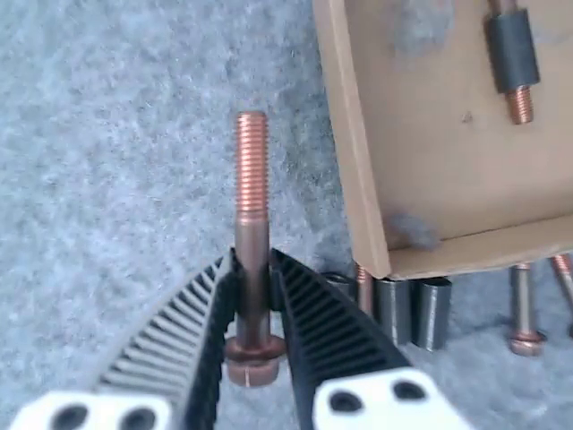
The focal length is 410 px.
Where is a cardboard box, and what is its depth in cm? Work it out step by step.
Pixel: (349, 171)
Edges: (442, 44), (442, 275)
Apparent span = 275 - 44 = 231 px
True span ≈ 10.5 cm
Distance from the camera = focal length · true span / apparent span = 410 · 10.5 / 231 = 18.6 cm
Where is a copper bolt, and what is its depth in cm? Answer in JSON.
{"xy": [252, 192], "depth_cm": 12.3}
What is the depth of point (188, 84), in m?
0.20
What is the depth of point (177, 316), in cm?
9.6
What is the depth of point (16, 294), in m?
0.21
